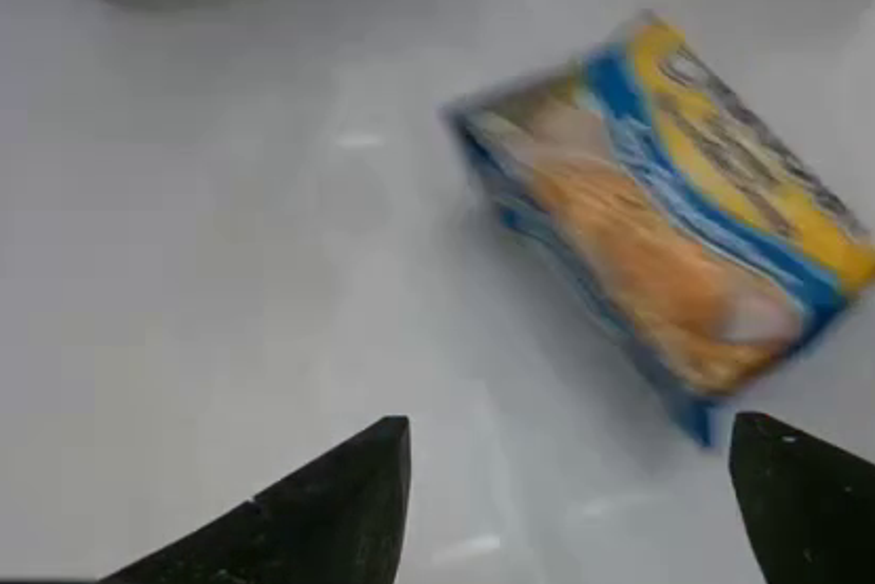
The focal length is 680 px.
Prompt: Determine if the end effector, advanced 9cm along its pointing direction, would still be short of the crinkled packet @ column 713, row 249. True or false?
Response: True

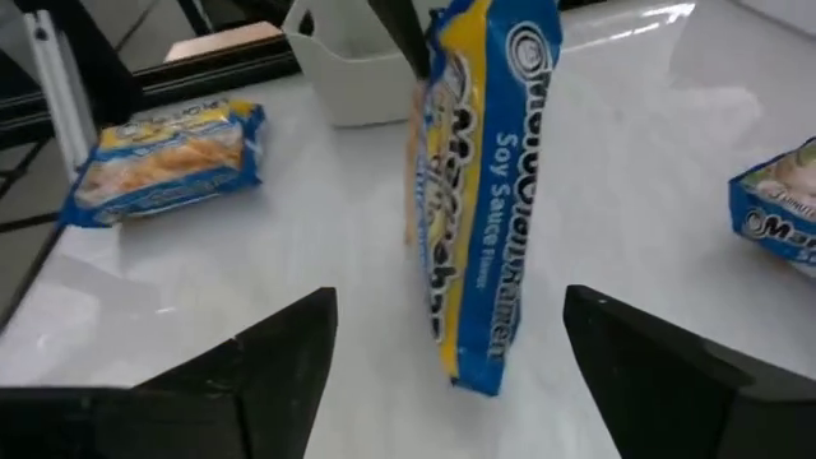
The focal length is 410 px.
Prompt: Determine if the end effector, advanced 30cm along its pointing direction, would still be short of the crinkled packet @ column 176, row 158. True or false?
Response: False

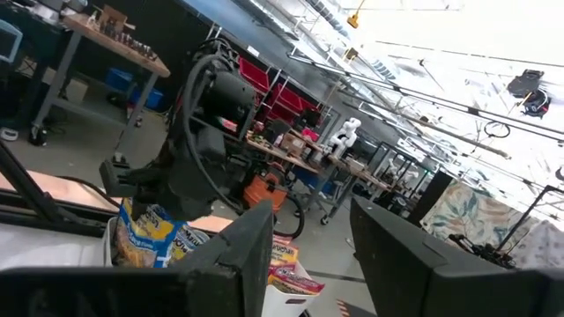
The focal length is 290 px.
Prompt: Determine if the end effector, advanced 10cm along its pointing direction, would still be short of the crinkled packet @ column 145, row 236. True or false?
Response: True

